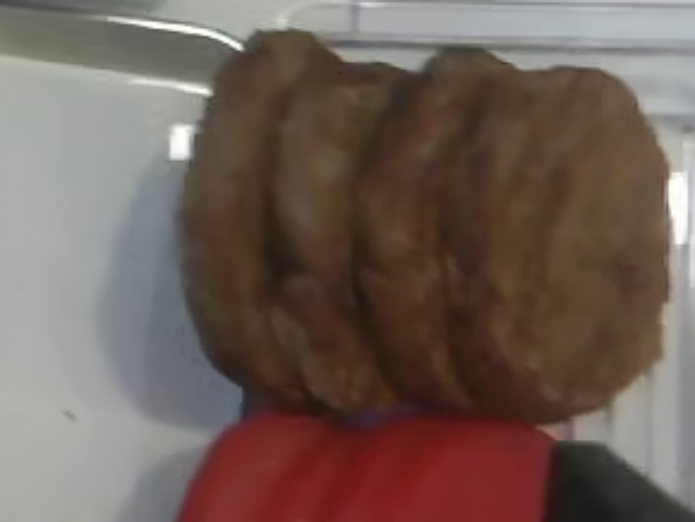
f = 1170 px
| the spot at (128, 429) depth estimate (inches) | 13 |
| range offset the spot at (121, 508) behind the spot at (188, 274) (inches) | 3 |
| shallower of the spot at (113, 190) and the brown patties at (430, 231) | brown patties at (430, 231) |
